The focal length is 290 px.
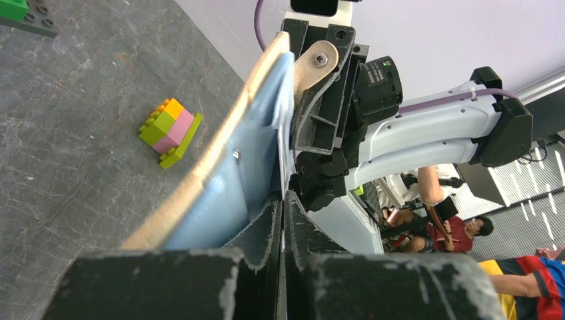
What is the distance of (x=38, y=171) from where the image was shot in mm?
242

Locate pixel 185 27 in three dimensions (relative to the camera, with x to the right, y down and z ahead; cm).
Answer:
(-19.7, -25.9, 55.4)

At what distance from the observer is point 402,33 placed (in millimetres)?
606

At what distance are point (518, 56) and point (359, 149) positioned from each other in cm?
52.4

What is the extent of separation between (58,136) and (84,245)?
106 mm

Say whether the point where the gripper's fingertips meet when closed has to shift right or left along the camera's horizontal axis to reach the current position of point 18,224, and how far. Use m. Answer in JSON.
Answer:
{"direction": "left", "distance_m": 0.202}

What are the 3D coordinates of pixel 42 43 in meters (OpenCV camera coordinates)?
(-0.255, -0.123, 0.298)

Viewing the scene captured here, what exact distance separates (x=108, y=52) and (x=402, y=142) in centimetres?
39.8

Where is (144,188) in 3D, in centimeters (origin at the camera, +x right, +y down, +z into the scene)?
(-15.9, 3.1, 32.0)

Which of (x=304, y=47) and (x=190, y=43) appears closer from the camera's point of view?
(x=304, y=47)

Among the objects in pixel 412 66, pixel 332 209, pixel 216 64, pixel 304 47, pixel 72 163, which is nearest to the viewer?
pixel 304 47

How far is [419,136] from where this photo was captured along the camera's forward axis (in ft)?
1.233

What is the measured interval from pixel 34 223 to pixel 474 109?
1.521 feet

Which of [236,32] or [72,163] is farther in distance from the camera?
[236,32]

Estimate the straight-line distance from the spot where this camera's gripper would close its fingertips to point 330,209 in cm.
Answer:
60.4

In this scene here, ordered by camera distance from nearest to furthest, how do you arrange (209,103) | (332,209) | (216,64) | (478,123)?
(478,123) < (209,103) < (216,64) < (332,209)

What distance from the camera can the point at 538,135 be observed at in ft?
2.622

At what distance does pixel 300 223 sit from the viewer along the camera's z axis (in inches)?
3.85

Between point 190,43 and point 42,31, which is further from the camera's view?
point 190,43

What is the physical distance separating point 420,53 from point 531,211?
4.736 meters

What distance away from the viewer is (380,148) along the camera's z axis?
1.242ft

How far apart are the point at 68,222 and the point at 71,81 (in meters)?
0.156

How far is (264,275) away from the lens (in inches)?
2.22

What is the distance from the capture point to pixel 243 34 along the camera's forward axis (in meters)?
0.629

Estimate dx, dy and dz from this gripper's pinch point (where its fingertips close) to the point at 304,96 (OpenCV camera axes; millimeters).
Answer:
(13, -59, 34)

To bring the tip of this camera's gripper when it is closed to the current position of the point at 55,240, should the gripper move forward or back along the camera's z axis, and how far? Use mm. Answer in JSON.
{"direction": "forward", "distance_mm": 81}

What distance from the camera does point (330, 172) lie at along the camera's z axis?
37.3 cm
